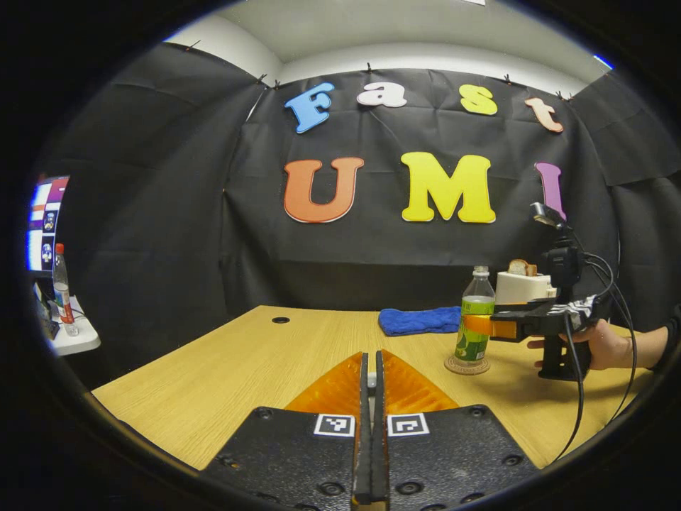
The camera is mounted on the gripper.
Which is closer to where the photo was taken from, point <400, 240> or point <405, 405>? Answer in a sentence.
Answer: Point <405, 405> is nearer.
Relative to the camera, is point <424, 393> farther off than point <352, 272>?
Answer: Nope.
depth of point <406, 135>
Tell me briefly.
Answer: Maybe 29.1 inches.
distance camera point <481, 208>
Answer in a sentence.
Answer: I'd estimate 26.1 inches.
the depth at point <556, 191>? Answer in a sentence.
Answer: That's 21.3 inches.
How far apart are point <556, 191> and point <400, 240> in real space, point to point? Answer in a sentence.
Answer: It comes to 27.4 inches.
